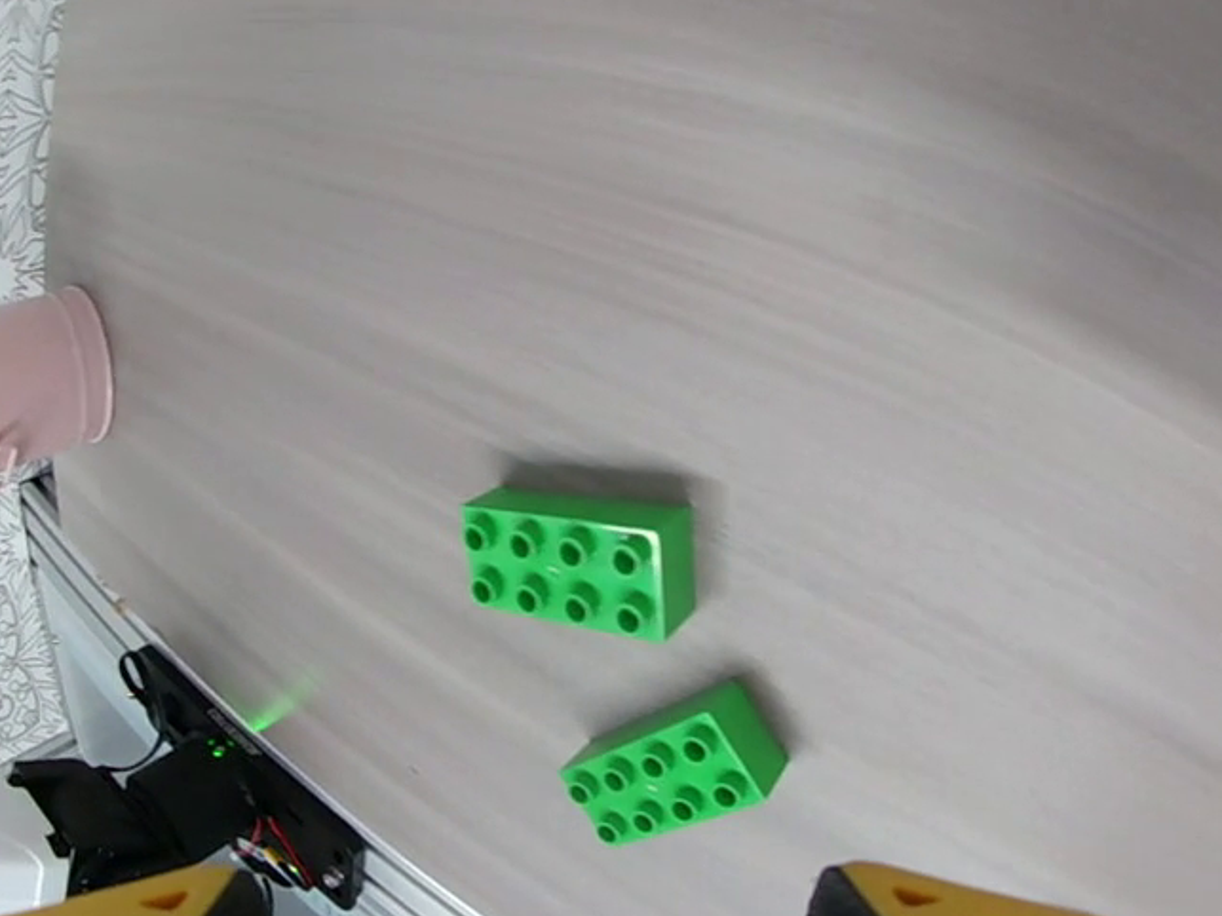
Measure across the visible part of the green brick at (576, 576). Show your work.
Actual span ~ 3.4 cm
Edge pixels: (572, 624), (584, 498)
Span in the image = sqrt((584 - 572)**2 + (624 - 498)**2) = 127 px
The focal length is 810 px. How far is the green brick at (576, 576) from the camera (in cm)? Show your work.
Distance from the camera = focal length * actual span / span in the image = 810 * 3.4 / 127 = 21.7 cm
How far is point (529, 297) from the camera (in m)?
0.215
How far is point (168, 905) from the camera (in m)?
0.076
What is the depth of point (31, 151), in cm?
42.0
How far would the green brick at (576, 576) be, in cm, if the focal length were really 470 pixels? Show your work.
Distance from the camera = focal length * actual span / span in the image = 470 * 3.4 / 127 = 12.6 cm
